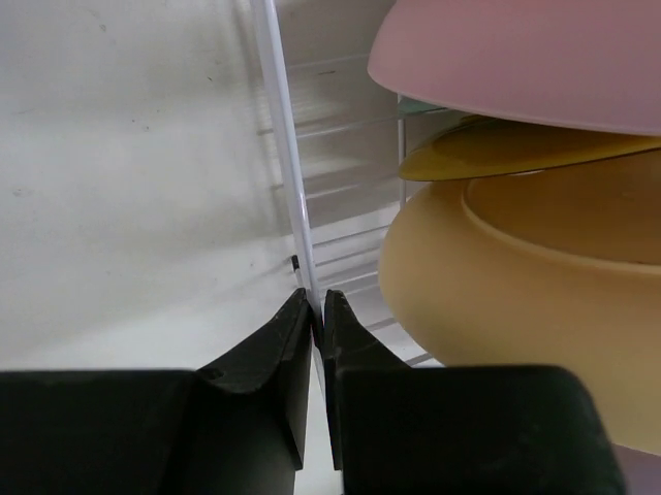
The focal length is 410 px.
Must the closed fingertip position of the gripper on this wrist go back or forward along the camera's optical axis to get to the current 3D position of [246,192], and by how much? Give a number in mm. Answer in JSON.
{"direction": "forward", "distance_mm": 67}

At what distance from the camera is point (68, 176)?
182 millimetres

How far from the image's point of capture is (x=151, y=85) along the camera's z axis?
0.175m

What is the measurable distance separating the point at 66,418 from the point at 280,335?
6.7cm

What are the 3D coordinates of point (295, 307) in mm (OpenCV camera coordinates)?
(-11, 16, 119)

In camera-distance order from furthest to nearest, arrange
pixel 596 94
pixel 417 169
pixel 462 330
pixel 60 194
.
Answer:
pixel 60 194
pixel 417 169
pixel 462 330
pixel 596 94

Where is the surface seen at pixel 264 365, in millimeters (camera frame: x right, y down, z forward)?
(-13, 22, 79)

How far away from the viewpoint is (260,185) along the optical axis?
0.217 meters

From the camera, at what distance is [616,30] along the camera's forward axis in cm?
6.7

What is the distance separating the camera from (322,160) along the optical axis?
0.222 meters

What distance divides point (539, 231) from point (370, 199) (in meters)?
0.130

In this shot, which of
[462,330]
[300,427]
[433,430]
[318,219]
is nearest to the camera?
[433,430]

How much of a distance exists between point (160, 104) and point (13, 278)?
115 millimetres

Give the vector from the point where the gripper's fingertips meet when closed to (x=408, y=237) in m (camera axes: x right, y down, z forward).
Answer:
(0.036, -0.023, 0.014)

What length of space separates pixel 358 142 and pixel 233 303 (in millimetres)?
124

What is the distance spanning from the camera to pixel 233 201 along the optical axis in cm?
21.7

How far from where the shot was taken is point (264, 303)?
26.2 centimetres

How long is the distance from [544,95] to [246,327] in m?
0.231

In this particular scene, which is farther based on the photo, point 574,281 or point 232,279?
point 232,279

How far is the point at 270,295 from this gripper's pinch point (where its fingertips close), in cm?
11.7

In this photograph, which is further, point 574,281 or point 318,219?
point 318,219

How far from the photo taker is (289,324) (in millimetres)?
105

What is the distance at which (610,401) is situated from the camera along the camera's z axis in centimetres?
9.8

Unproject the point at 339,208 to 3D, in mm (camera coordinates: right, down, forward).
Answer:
(4, -27, 243)

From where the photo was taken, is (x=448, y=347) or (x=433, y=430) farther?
(x=448, y=347)

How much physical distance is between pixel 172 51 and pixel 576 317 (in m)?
0.180

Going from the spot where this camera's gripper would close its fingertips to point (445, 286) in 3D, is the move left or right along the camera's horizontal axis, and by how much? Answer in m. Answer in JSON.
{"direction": "right", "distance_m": 0.043}
